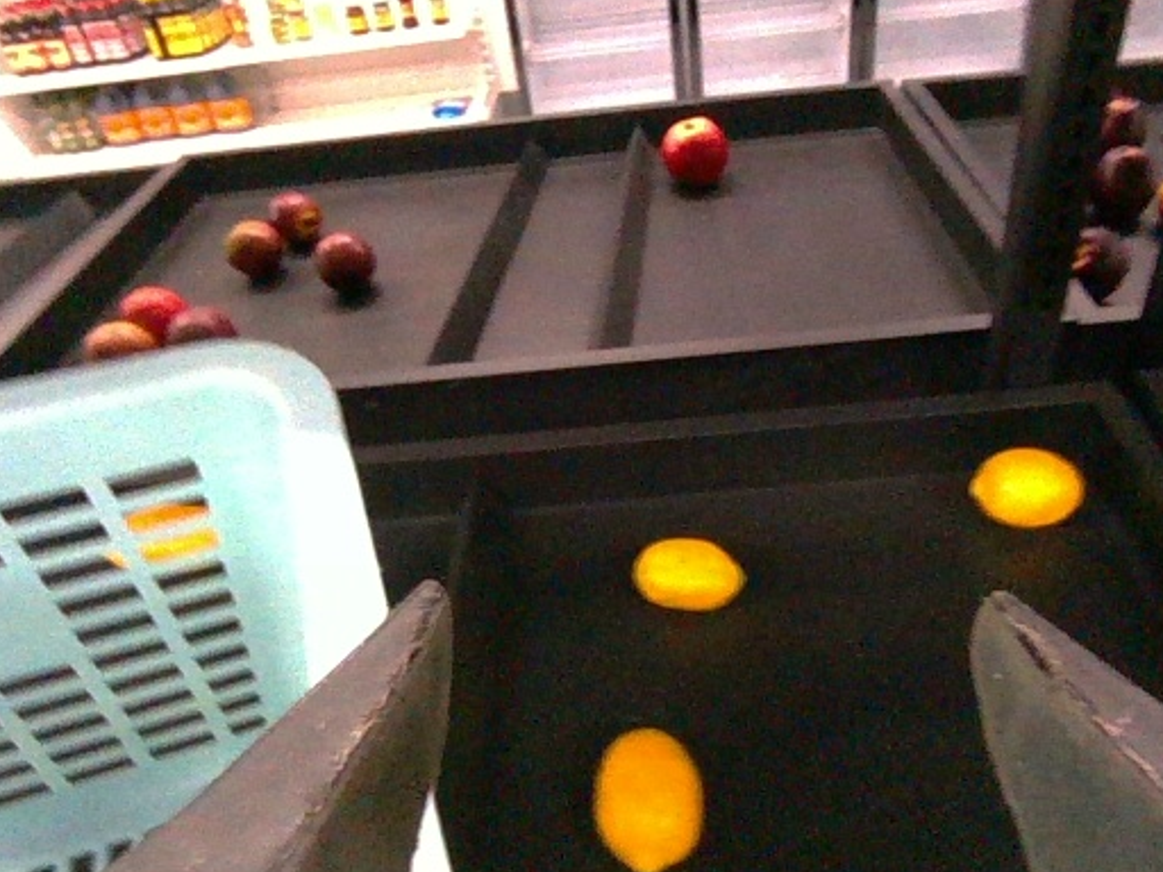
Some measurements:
From the camera's viewpoint, the farther of the lemon near [1027, 487] and the basket is the lemon.
The lemon near [1027, 487] is approximately 3.6 inches in width.
